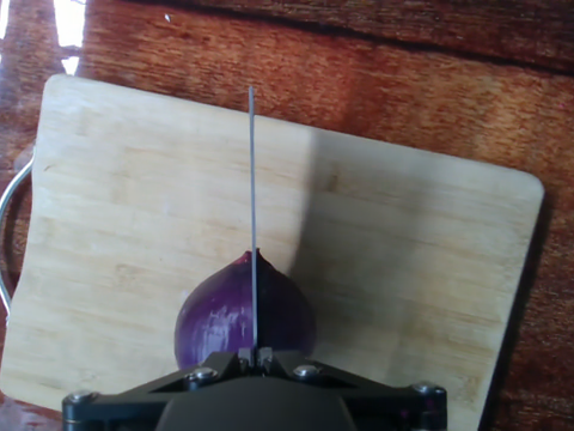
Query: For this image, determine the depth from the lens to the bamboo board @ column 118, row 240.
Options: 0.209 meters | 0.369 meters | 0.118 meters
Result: 0.369 meters
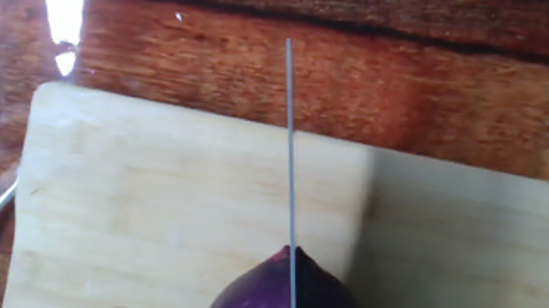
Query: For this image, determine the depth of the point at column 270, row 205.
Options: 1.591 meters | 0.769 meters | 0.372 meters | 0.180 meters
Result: 0.372 meters
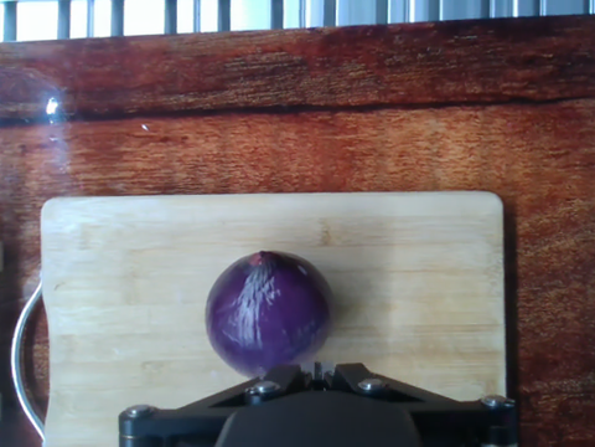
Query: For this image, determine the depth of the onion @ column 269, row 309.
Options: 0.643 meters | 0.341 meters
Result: 0.341 meters
